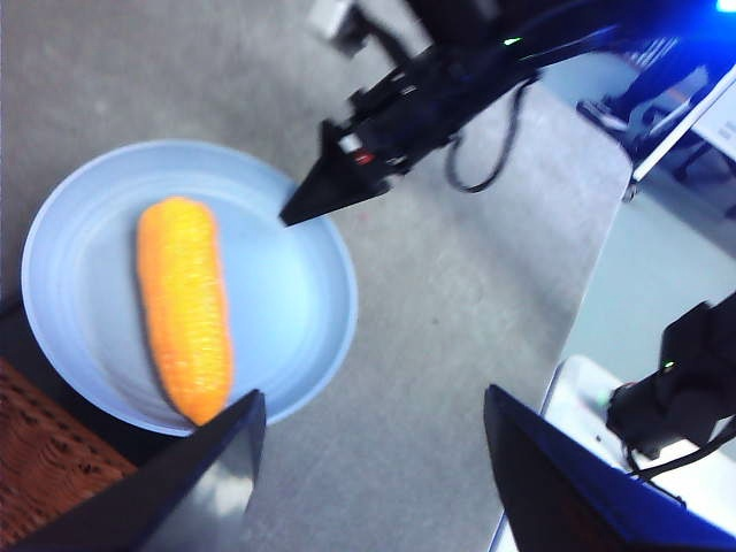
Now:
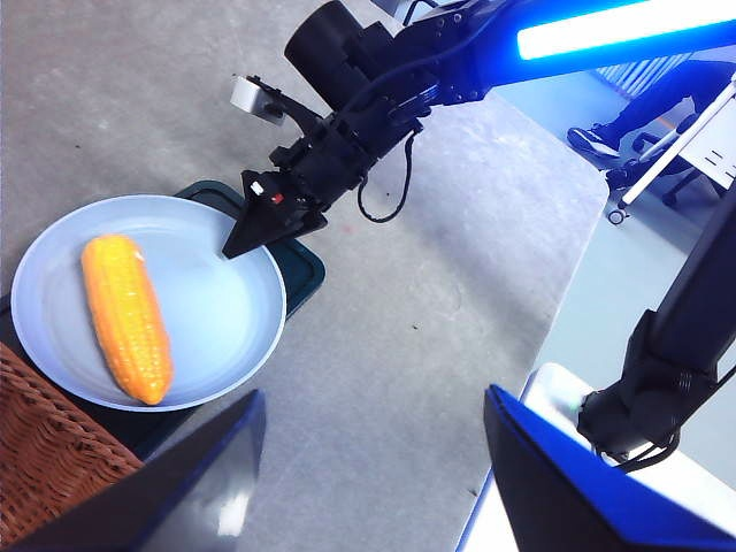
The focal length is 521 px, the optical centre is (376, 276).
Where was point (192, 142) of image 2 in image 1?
[195, 125]
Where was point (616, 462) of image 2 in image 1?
[648, 461]
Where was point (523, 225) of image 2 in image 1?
[545, 209]
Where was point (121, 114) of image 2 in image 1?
[118, 96]
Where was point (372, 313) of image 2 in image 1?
[390, 307]
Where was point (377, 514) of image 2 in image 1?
[403, 525]
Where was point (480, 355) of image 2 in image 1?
[504, 350]
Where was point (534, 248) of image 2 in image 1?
[556, 234]
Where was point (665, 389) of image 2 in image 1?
[707, 389]
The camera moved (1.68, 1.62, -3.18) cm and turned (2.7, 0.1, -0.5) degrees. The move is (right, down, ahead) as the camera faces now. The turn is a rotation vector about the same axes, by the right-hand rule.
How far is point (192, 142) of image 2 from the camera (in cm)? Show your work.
In image 1: (195, 125)
Lens distortion: small
Without the rotation = (195, 125) rotated by (-2.7, -0.1, 0.5) degrees = (197, 150)
Disparity in y = 150 - 142 = 8 px, too small to triangulate
Depth by eye ~ 58.5 cm
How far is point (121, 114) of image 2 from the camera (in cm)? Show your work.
In image 1: (118, 96)
Lens distortion: small
Without the rotation = (118, 96) rotated by (-2.7, -0.1, 0.5) degrees = (122, 121)
Disparity in y = 121 - 114 = 7 px, too small to triangulate
Depth by eye ~ 56.9 cm
